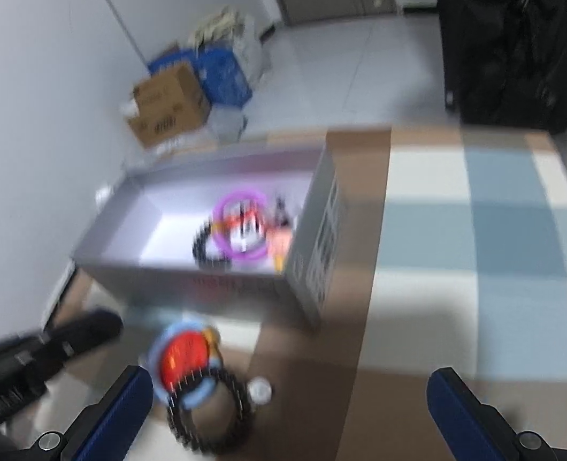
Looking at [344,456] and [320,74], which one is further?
[320,74]

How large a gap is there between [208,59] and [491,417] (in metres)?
1.38

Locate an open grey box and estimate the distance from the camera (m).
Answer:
(229, 285), 0.160 m

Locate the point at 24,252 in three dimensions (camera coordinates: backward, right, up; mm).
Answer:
(-777, -787, -37)

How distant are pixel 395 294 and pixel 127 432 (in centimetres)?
15.3

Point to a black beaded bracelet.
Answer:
(211, 418)

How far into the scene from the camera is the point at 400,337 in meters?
0.16

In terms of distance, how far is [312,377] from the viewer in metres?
0.16

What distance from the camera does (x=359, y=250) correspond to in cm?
20.8

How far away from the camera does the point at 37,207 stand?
32.19 inches

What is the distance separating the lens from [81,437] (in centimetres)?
5.8

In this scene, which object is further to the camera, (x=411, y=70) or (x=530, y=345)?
(x=411, y=70)

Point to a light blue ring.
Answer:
(184, 357)

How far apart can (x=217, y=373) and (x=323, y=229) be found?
9.8 centimetres

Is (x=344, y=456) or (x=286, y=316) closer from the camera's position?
(x=344, y=456)

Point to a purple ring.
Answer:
(240, 223)

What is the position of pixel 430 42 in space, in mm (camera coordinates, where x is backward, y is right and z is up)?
(-1394, 740, 1004)

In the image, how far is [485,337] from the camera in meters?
0.14

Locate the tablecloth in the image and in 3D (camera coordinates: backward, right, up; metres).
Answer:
[443,277], at (-0.175, 0.093, -0.025)

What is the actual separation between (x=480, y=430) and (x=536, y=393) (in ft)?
0.32

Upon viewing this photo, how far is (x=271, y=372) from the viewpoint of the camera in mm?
172

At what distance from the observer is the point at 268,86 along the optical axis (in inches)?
57.43
